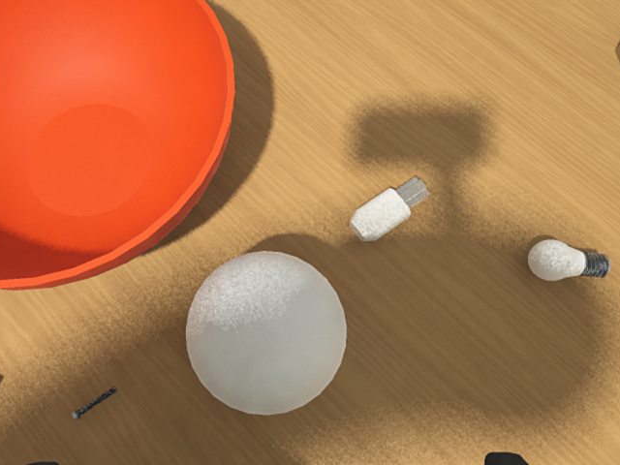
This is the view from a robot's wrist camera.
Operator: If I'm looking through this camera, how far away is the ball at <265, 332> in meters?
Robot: In this image, the depth of the ball at <265, 332> is roughly 0.169 m.
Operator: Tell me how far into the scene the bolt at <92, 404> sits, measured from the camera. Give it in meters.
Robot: The z-distance from the camera to the bolt at <92, 404> is 0.216 m.
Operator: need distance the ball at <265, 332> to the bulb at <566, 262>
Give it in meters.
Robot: As the crow flies, the ball at <265, 332> to the bulb at <566, 262> is 0.151 m.
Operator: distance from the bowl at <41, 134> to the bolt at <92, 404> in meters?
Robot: The bolt at <92, 404> lies at a distance from the bowl at <41, 134> of about 0.150 m.
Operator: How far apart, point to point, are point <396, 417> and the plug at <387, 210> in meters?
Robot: Point <396, 417> and the plug at <387, 210> are 0.098 m apart.
